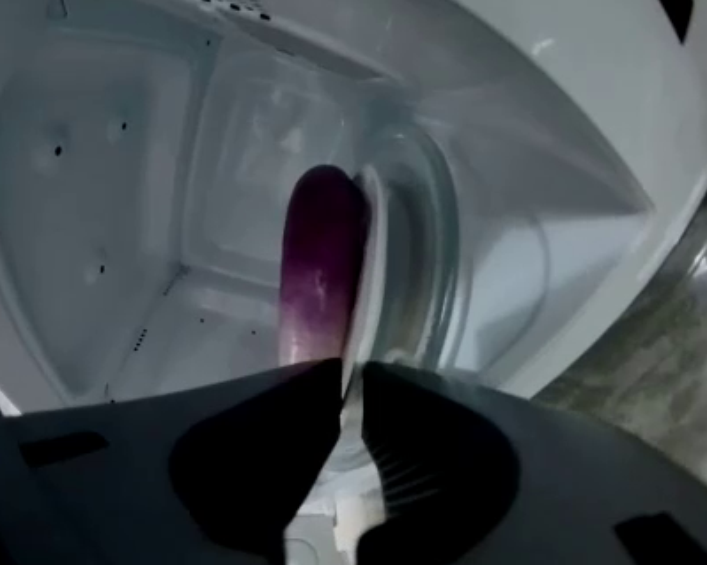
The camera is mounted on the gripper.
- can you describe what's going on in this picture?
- a gripper with two black fingers is pointing down into a white, basin-like container with small dark holes in it. there's a purple eggplant just beyond the fingertips, beside a pale curved piece. a bit of mottled greyish floor or surface shows at the right edge.
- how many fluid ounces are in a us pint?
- there are 16 us fluid ounces in a us pint.
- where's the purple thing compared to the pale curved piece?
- the purple eggplant is right next to the pale curved piece, on its left.
- Given the purple eggplant seen at (321, 257) and the spot at pixel (167, 247), return the one farther from the camera.
- the spot at pixel (167, 247)
- Is the camera more than 14 centimeters away from the spot at pixel (132, 365)?
- yes
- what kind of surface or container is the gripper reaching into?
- a white, basin-like container
